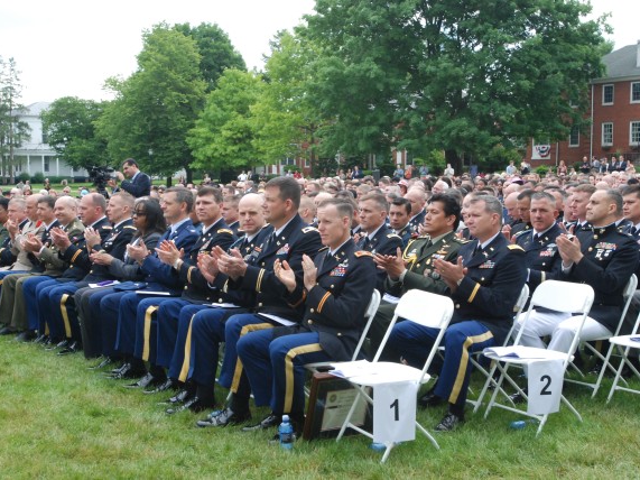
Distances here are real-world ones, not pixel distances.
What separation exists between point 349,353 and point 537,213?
264 cm

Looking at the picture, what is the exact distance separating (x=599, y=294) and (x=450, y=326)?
1505 millimetres

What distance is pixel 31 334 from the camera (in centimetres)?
890

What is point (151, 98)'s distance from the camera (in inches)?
1929

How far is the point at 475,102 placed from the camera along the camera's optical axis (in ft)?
106

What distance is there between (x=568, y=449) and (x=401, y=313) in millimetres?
1461

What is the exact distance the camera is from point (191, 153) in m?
51.9

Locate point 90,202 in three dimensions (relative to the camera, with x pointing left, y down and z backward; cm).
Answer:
(254, -41, -841)

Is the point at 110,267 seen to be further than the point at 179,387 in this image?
Yes

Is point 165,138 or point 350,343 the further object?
point 165,138

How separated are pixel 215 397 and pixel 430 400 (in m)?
1.75

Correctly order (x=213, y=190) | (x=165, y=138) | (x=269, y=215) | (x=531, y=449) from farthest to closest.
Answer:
(x=165, y=138) > (x=213, y=190) > (x=269, y=215) > (x=531, y=449)

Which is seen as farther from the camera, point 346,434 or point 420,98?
point 420,98

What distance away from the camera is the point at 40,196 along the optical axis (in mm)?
9118

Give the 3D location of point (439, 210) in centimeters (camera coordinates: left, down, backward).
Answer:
(-100, -25, -634)

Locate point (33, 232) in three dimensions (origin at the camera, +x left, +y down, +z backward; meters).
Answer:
(3.48, -0.09, -9.23)

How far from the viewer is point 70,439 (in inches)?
208

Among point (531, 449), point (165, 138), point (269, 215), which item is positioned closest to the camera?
point (531, 449)

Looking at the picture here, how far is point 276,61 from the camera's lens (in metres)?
43.7

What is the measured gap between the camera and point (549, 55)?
32.7 m

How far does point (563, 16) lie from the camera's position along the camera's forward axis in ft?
110

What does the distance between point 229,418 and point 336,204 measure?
5.72 feet

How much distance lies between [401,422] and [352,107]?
30.9 metres
